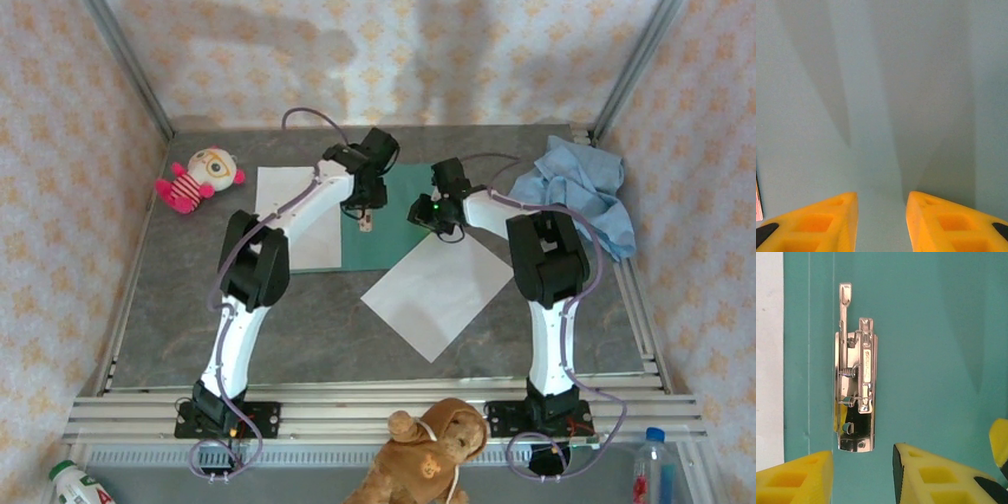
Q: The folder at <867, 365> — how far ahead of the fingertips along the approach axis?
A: 8.1 cm.
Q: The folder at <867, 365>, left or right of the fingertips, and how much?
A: Right 0.3 cm.
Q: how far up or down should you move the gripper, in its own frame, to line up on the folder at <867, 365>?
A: Up 1.1 cm.
